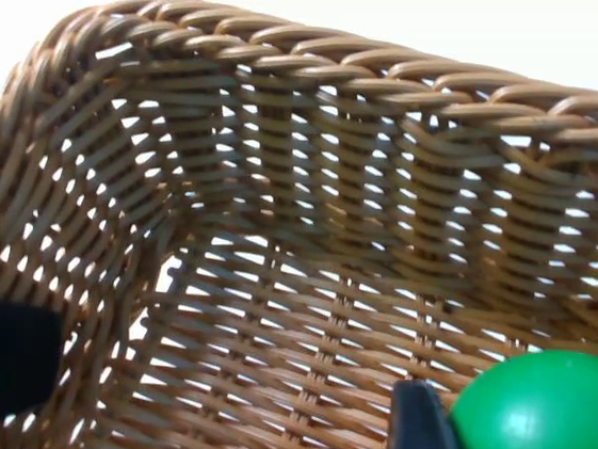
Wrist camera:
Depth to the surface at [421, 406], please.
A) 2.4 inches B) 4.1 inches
B
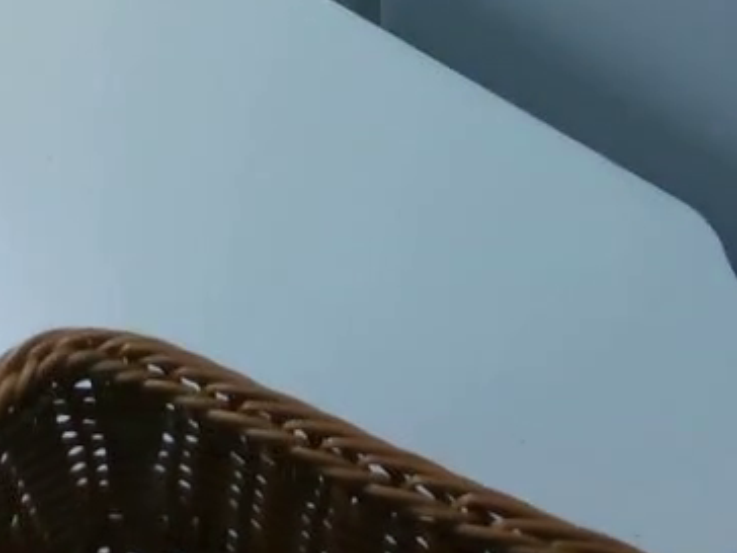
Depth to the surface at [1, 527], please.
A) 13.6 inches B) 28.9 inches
A
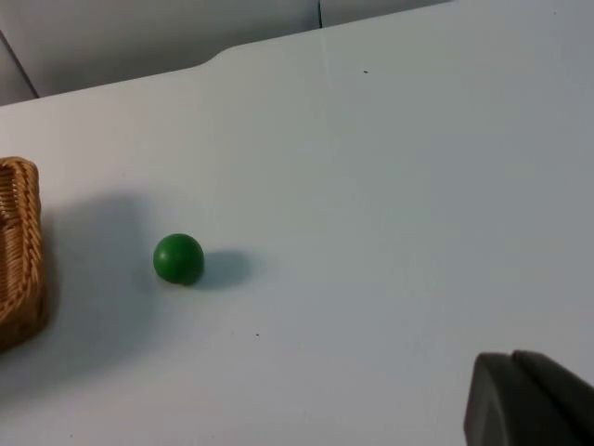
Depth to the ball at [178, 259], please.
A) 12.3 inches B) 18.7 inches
B
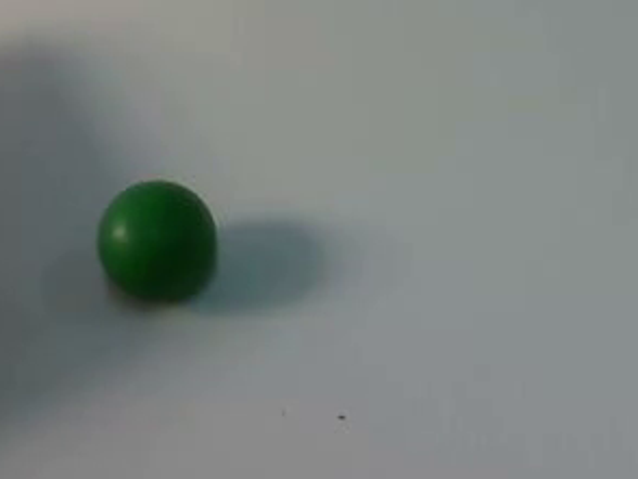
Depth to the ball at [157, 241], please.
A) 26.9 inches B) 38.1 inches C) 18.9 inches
C
